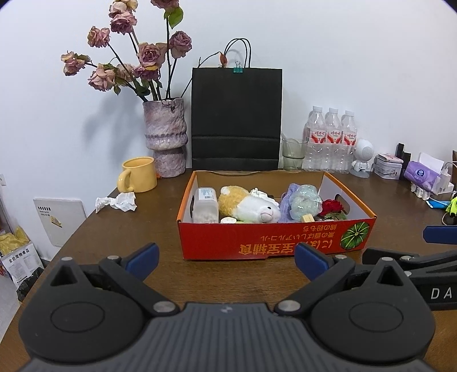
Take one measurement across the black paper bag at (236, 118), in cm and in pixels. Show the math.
Actual size ≈ 25.3 cm
Opposite edges: (190, 117), (281, 119)
Size in the image = √((281 - 190)² + (119 - 117)²) = 91 px
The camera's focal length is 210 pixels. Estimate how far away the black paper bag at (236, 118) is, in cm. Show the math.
Depth = focal length × actual size / size in the image = 210 × 25.3 / 91 = 58.4 cm
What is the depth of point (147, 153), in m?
0.726
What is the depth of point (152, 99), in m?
0.564
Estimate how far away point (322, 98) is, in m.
0.626
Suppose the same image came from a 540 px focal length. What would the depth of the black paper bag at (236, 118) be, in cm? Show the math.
Depth = focal length × actual size / size in the image = 540 × 25.3 / 91 = 150.1 cm
